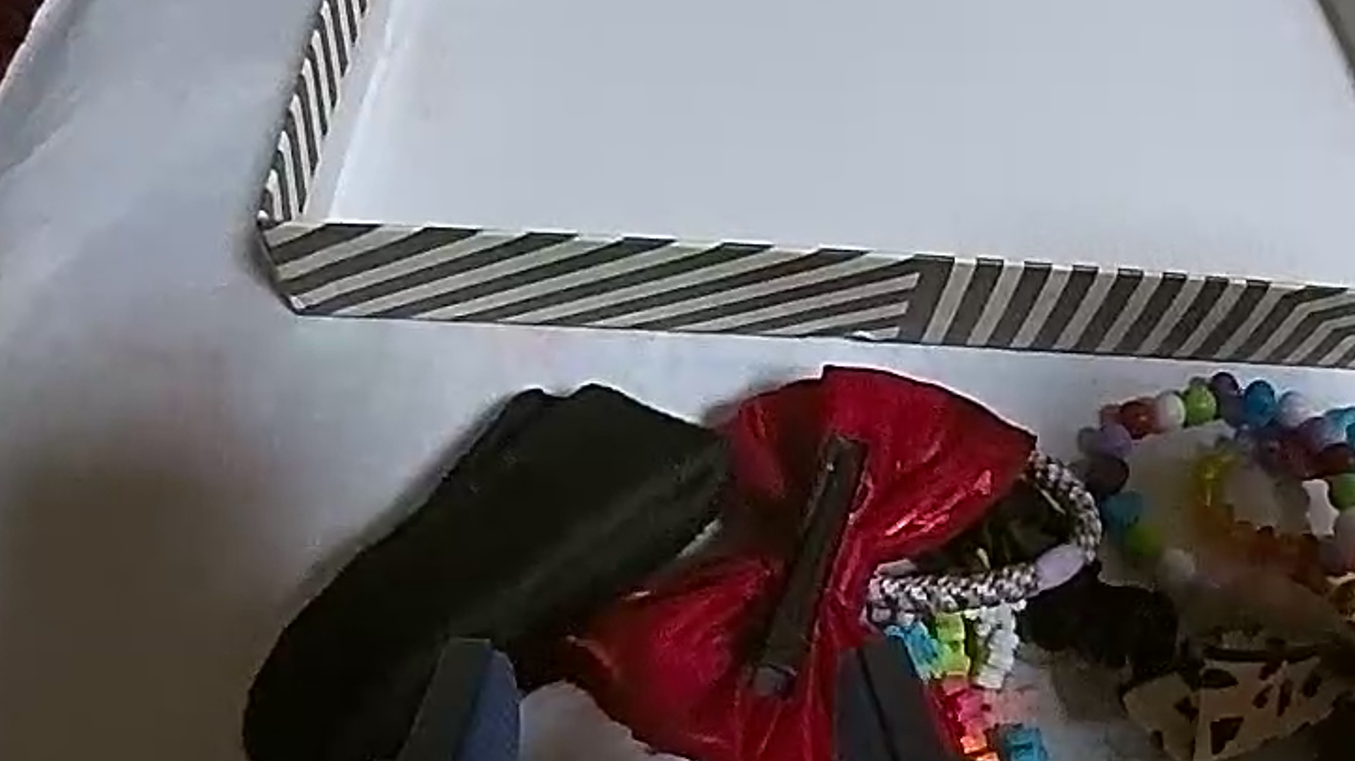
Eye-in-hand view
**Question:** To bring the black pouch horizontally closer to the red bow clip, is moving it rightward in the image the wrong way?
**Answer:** no

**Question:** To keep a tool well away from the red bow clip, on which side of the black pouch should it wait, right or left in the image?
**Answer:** left

